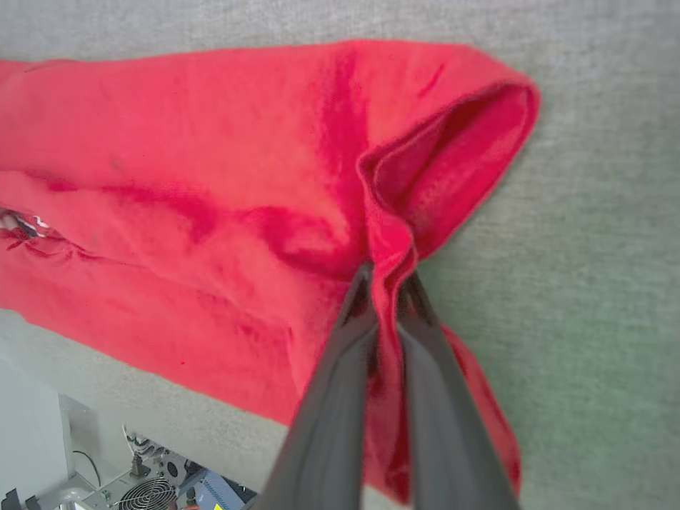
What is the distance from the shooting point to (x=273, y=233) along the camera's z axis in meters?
0.12

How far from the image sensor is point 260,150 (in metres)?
0.12

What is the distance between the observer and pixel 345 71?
0.10 metres

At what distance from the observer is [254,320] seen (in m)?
0.14

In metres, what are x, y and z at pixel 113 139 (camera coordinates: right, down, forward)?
(-0.097, -0.050, 0.159)

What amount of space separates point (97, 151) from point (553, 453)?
8.52 inches

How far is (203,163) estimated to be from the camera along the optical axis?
13.8 cm

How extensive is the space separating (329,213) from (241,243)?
0.108 ft

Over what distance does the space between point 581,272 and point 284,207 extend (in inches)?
3.67

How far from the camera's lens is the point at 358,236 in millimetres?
108

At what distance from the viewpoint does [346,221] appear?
109 mm

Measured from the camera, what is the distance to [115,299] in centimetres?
18.1

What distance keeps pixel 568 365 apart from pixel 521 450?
0.109ft

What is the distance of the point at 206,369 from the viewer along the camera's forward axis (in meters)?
0.16

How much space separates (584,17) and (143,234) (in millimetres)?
156

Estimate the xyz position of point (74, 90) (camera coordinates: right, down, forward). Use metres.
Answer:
(-0.116, -0.072, 0.160)

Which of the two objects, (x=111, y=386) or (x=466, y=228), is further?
(x=111, y=386)

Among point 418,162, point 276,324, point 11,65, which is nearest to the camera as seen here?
point 418,162

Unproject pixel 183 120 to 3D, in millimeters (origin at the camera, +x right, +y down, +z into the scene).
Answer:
(-58, -50, 135)

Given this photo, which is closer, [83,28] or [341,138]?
[341,138]

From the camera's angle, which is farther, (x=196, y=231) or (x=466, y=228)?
(x=196, y=231)

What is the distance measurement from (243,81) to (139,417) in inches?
8.50

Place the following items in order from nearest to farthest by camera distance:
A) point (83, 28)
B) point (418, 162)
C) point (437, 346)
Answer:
1. point (437, 346)
2. point (418, 162)
3. point (83, 28)
